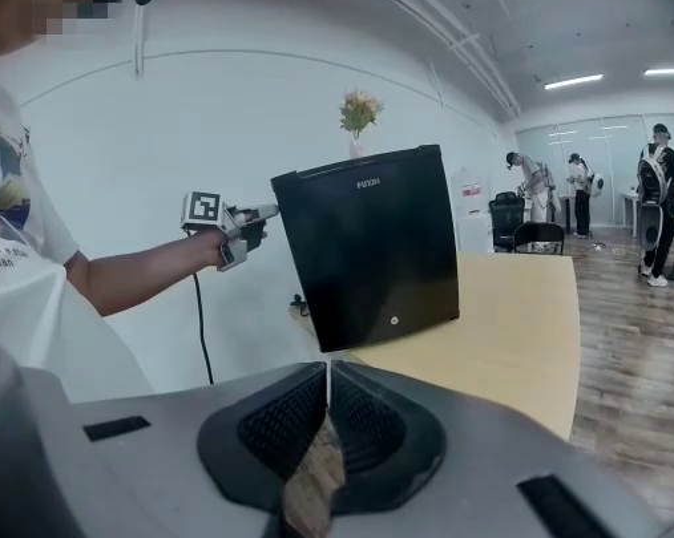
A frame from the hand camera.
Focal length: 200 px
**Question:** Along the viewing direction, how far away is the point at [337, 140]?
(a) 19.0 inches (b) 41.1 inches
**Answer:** b

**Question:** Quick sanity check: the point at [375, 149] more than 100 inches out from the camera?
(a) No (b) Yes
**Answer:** a

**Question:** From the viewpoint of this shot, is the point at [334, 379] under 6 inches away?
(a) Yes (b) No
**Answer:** a

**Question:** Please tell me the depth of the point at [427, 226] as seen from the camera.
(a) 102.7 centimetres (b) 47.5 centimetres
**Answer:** b

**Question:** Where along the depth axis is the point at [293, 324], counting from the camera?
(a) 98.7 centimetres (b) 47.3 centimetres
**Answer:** a

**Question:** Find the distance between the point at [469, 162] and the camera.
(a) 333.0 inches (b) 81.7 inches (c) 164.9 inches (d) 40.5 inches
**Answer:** b

